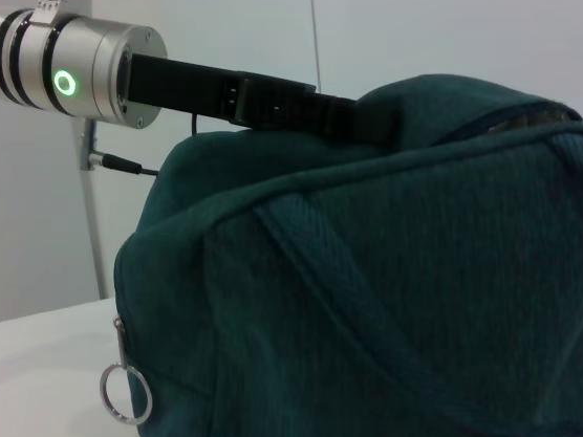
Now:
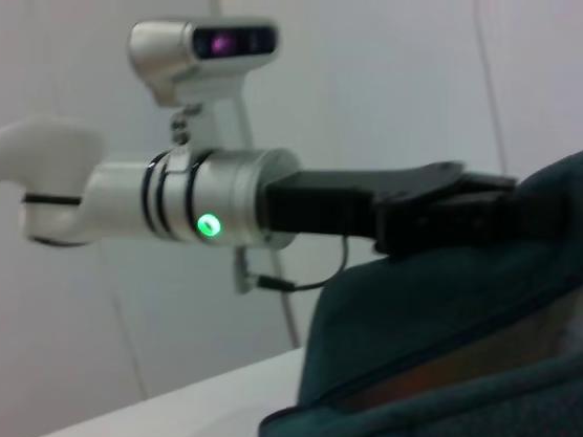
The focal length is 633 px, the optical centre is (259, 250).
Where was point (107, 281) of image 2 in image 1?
out of view
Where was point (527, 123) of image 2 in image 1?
[347, 90]
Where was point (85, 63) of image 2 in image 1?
out of view
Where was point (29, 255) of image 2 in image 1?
out of view
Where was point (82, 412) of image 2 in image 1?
out of view
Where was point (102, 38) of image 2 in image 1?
out of view
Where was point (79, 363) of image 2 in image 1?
out of view
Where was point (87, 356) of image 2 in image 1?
out of view
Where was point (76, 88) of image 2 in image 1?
out of view
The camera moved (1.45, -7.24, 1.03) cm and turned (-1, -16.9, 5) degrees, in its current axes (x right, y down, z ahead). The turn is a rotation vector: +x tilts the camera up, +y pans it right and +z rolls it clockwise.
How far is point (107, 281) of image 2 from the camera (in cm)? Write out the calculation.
Same point in image 1: out of view, so can't triangulate
Depth ~ 135.8 cm
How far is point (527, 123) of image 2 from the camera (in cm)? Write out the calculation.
Same point in image 1: (347, 90)
Lens distortion: small
With the camera's turn undone = (347, 90) rotated by (1, 16.9, -5) degrees = (535, 47)
Parallax in y = 47 - 123 = -76 px
Pixels from centre = 47 - 250 = -203 px
Depth = (focal length * move down - pixels from centre * move ahead) / parallax = (633 * (-7.24) - (-203) * 1.03) / (-76) = (-4582.92 - (-209.09)) / (-76) = -4373.83 / (-76) = 57.6 cm
